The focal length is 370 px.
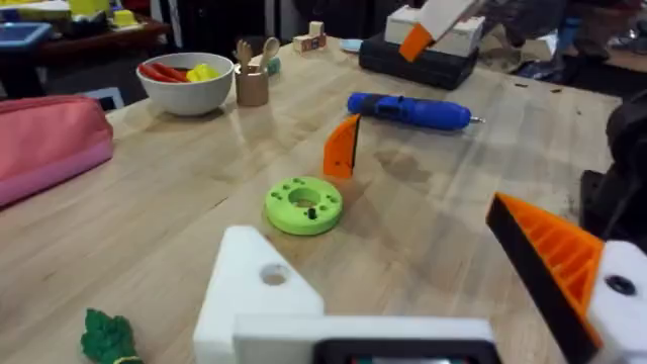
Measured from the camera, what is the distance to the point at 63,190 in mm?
449

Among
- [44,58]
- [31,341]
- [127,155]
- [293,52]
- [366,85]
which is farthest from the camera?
[44,58]

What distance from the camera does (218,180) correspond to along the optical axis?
0.48 m

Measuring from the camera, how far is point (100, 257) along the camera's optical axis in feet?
1.21

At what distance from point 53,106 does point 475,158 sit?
578 mm

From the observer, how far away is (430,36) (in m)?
0.38

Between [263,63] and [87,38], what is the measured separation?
1012 mm

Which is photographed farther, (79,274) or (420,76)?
(420,76)

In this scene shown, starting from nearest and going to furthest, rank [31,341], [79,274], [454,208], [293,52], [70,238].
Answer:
[31,341] < [79,274] < [70,238] < [454,208] < [293,52]

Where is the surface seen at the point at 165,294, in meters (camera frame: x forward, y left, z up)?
(0.336, 0.142, -0.099)

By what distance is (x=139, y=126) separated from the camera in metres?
0.59

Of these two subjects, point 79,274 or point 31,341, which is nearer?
point 31,341

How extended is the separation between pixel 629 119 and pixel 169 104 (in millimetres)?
582

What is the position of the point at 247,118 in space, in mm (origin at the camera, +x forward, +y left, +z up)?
(626, 125, 114)

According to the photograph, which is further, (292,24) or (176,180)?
(292,24)

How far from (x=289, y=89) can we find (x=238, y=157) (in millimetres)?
266

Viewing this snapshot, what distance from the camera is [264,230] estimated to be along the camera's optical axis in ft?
1.34

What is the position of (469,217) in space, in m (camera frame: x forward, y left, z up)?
(0.442, -0.179, -0.039)

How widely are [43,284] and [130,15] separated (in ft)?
4.70

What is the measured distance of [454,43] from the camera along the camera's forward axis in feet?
2.52

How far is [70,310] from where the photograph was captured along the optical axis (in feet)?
1.05

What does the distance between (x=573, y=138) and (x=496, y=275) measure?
1.297 ft

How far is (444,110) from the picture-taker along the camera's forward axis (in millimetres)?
596
